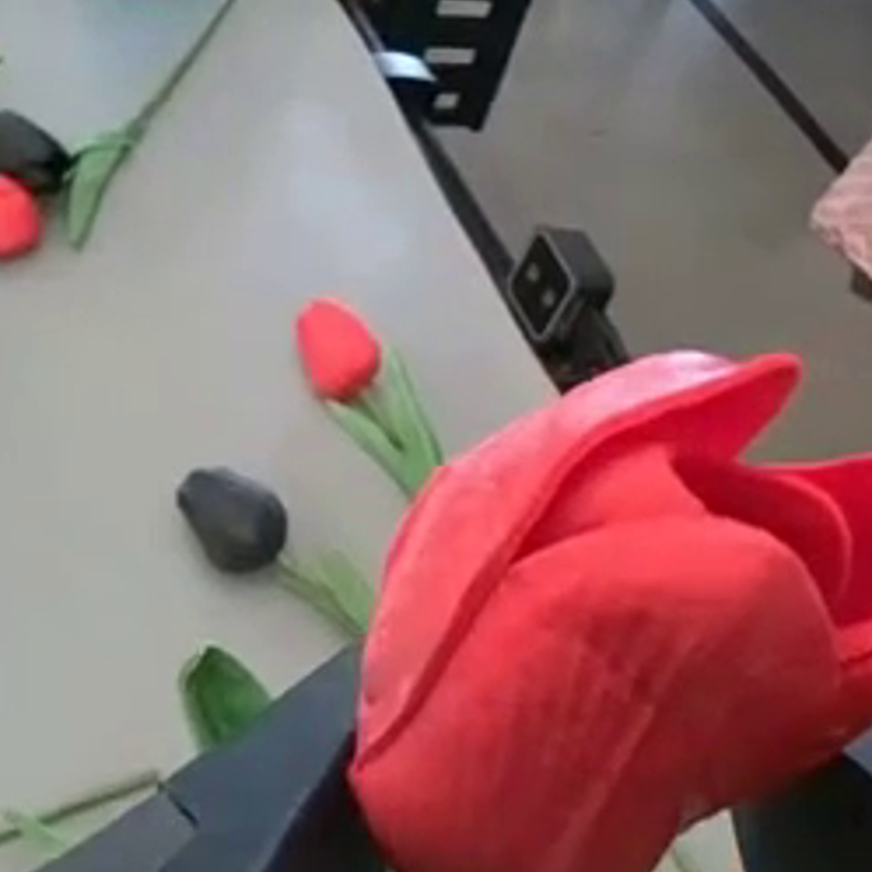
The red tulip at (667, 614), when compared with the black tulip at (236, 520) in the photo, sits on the right.
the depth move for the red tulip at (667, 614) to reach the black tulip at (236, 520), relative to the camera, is farther
